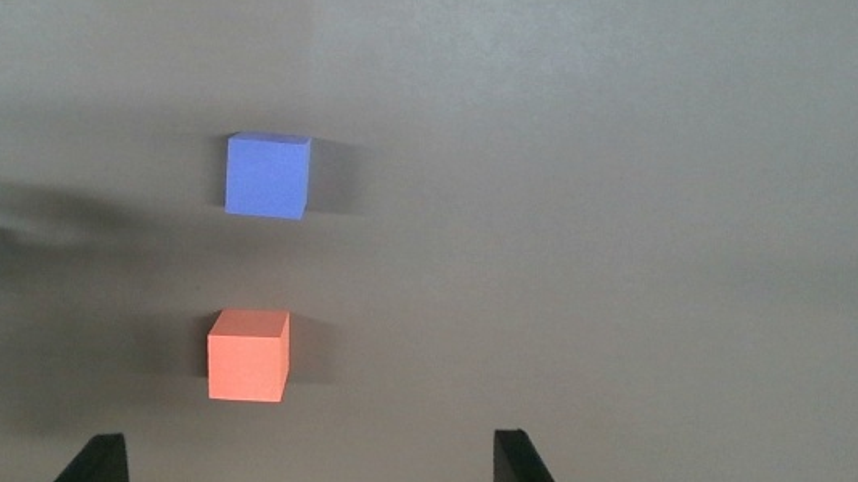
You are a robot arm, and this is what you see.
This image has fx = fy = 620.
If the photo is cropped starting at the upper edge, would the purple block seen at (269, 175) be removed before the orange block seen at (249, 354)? yes
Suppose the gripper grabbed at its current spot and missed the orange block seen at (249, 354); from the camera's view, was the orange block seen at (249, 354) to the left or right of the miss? left
